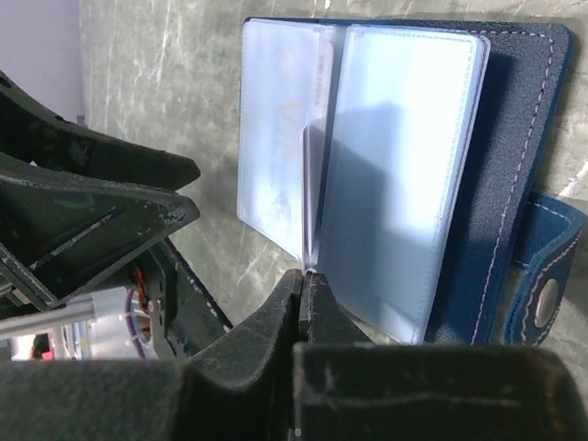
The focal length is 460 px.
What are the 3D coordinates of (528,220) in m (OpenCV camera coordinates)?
(0.062, 0.000, 0.117)

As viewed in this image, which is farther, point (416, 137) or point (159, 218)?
point (159, 218)

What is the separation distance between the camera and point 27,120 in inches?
10.09

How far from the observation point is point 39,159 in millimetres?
267

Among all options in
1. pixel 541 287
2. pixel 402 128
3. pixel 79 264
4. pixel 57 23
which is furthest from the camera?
pixel 57 23

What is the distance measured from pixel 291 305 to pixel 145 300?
0.351 metres

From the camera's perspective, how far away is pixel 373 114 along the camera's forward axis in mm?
146

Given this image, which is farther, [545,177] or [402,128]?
[402,128]

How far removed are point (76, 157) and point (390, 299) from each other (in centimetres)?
20.7

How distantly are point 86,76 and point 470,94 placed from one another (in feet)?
1.906

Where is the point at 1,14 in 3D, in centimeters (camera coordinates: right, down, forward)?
(-34.0, -24.0, 55.4)

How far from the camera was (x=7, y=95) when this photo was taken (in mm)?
252

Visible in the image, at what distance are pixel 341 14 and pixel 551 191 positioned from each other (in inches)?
4.13

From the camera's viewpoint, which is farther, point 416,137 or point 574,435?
point 416,137

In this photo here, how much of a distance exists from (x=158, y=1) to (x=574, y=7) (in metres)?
0.308

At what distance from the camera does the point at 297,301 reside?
115 mm

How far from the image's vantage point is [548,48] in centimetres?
10.6

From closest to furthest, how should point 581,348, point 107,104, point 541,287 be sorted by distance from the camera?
point 541,287 < point 581,348 < point 107,104

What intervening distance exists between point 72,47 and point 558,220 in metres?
0.648

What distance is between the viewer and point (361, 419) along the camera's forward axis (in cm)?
3.0

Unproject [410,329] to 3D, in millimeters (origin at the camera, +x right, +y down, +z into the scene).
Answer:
(37, 35, 142)

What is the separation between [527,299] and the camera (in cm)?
8.4

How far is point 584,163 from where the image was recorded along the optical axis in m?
0.106
